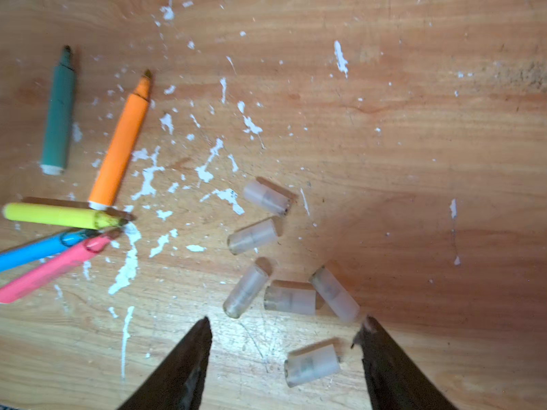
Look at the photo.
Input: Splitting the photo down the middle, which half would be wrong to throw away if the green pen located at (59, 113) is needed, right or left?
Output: left
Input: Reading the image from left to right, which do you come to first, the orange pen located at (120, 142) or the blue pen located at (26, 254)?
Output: the blue pen
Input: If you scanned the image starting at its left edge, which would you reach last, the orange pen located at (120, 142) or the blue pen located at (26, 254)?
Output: the orange pen
